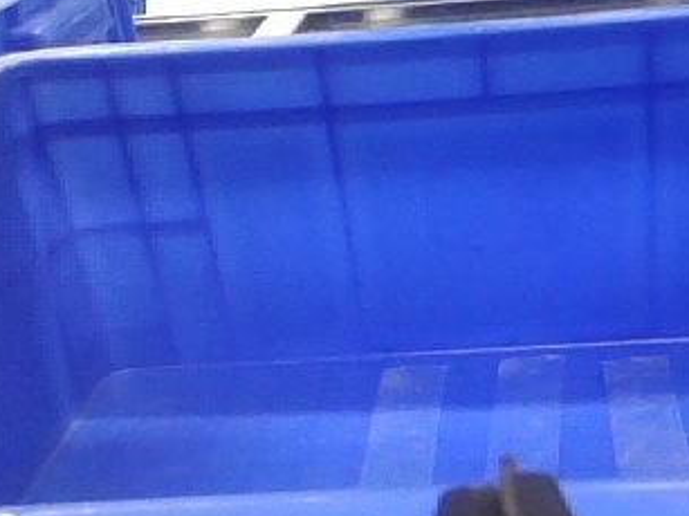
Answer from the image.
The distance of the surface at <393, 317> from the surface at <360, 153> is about 84mm.
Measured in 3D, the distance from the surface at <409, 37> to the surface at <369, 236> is 95mm.
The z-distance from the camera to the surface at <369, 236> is 510mm.
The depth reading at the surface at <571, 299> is 510mm.
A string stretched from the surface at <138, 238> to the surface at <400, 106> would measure 140mm.
